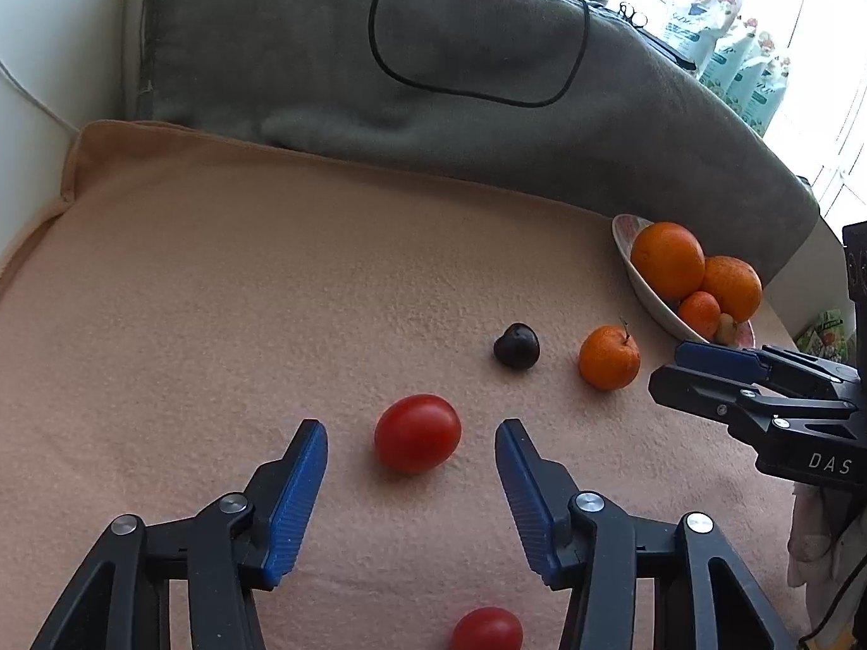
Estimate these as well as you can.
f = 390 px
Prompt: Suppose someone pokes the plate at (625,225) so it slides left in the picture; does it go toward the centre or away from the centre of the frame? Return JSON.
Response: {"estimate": "toward the centre"}

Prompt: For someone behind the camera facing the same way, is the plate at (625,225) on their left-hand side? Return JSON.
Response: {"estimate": "no"}

